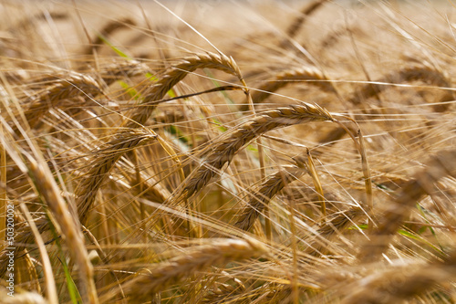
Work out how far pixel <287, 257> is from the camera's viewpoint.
It's roughly 30.3 cm from the lens.
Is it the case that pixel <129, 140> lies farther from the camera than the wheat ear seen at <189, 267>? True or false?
true
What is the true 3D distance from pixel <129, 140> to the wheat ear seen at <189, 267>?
Around 10.7 cm, point to point.
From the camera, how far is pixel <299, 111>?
Roughly 31.3 cm from the viewpoint.
